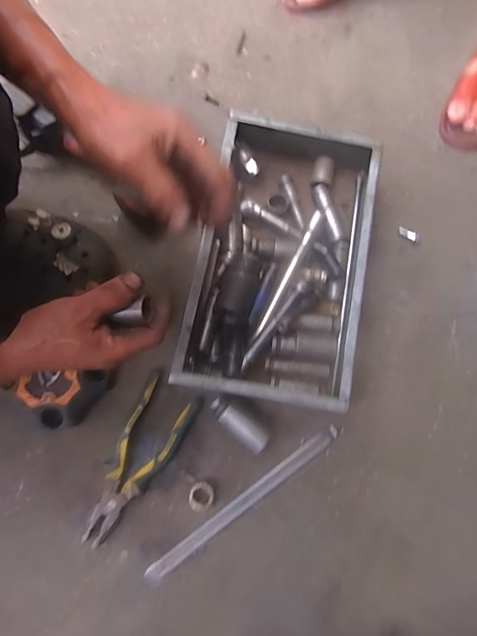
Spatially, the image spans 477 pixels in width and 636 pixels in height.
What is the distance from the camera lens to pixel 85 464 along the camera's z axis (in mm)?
451

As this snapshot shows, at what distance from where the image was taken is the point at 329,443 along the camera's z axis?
0.48 m

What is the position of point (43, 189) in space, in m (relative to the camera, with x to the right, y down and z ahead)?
(-0.280, -0.184, 0.553)

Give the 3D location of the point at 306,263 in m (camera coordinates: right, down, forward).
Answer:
(0.087, -0.070, 0.492)

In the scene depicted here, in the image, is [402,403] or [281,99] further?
[281,99]

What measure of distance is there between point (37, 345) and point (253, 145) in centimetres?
39.0

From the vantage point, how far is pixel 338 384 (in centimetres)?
42.2

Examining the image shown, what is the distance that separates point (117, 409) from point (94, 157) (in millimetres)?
296

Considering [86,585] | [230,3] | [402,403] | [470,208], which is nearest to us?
[86,585]

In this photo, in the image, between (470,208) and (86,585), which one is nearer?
(86,585)

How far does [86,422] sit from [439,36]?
2.445 ft

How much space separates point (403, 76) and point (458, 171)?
168mm

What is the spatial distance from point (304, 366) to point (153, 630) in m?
0.33

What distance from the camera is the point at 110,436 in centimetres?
45.7

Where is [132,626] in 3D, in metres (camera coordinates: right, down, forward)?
(-0.113, 0.328, 0.409)

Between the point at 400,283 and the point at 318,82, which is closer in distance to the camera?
the point at 400,283

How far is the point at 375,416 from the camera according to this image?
0.49 m

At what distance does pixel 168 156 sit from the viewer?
27.4 cm

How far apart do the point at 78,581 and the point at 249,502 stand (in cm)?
20.9

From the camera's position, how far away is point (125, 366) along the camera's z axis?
471mm

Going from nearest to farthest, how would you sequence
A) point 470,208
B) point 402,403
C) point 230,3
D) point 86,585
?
point 86,585, point 402,403, point 470,208, point 230,3

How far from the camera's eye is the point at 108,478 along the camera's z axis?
1.461 feet

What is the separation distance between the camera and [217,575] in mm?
434
